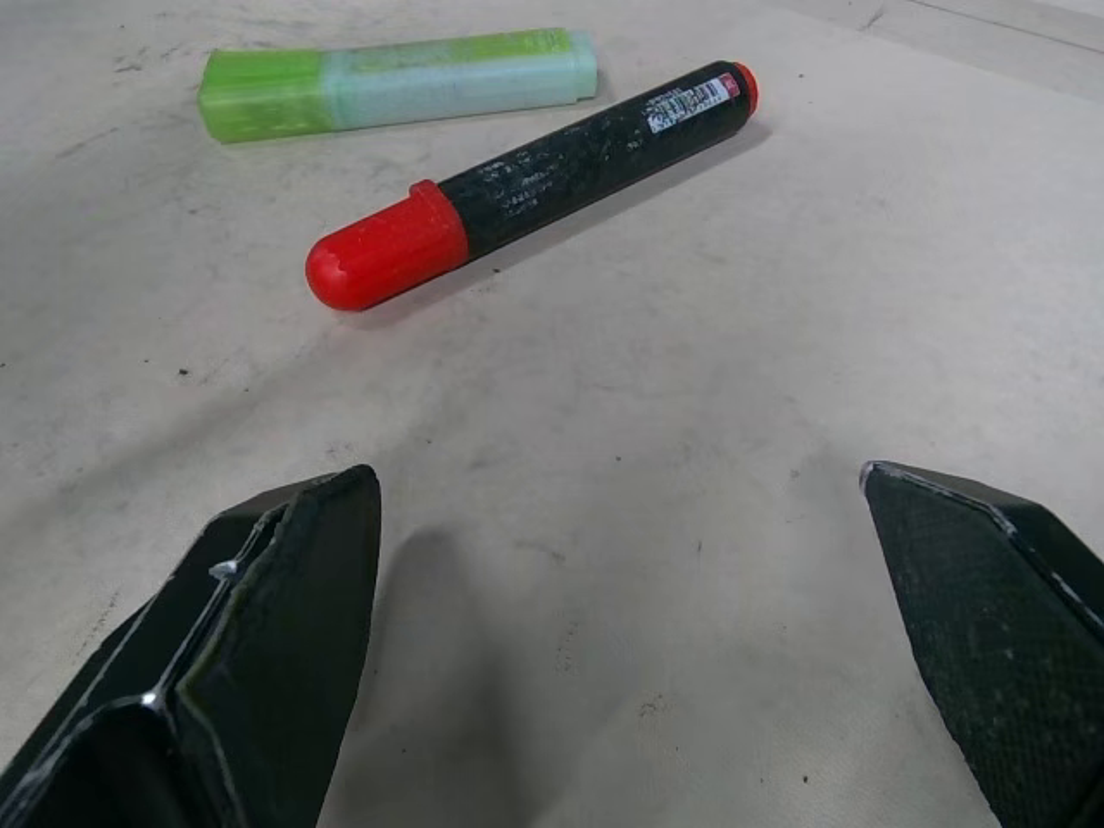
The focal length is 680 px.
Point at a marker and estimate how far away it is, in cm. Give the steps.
Location: (457, 219)
Opposite edges: (517, 149), (550, 221)
Size in the image = sqrt((550 - 517)**2 + (221 - 149)**2) = 79 px
Real size ~ 1.7 cm
Distance = focal length * real size / size in the image = 680 * 1.7 / 79 = 14.6 cm
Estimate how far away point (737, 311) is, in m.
0.139
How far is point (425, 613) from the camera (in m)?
0.100
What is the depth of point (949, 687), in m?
0.082
